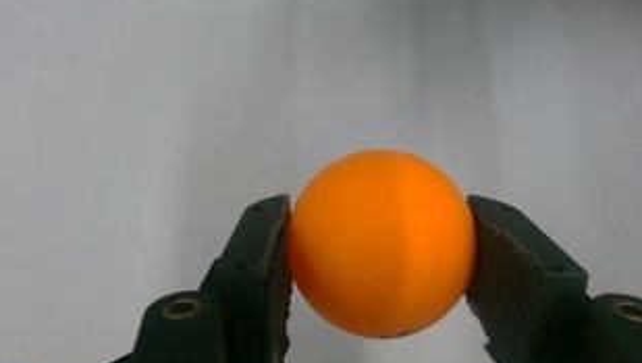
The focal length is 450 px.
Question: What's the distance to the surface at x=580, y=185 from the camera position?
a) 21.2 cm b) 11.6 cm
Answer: a)

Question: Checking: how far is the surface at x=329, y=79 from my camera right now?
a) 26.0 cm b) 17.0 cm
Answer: a)

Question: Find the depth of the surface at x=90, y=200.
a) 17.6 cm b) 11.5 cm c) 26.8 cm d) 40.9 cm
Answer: c)

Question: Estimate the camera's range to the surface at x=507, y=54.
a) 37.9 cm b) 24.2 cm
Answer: b)

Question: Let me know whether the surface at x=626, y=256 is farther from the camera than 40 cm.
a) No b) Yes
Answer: a)

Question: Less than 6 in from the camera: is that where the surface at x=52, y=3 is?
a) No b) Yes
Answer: a)

